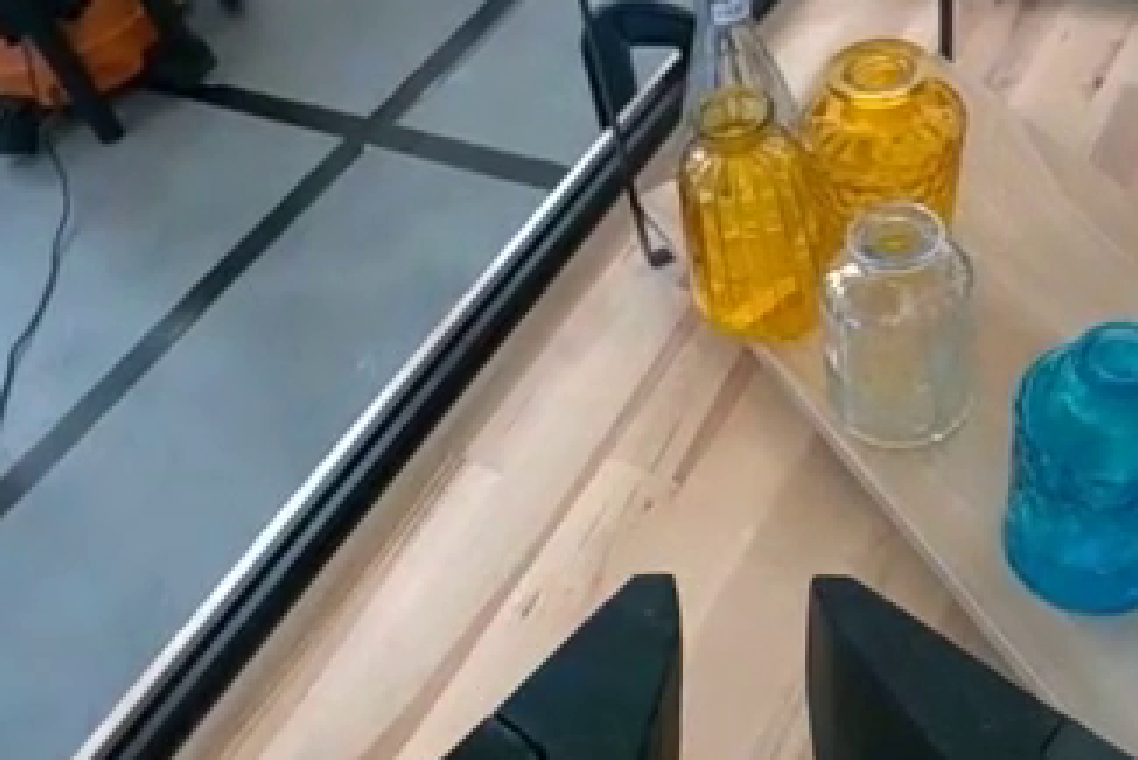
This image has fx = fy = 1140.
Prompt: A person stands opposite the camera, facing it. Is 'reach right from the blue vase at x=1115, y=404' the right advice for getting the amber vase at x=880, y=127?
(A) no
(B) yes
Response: (B)

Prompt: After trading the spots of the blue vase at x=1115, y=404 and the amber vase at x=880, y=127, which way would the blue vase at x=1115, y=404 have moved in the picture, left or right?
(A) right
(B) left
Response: (B)

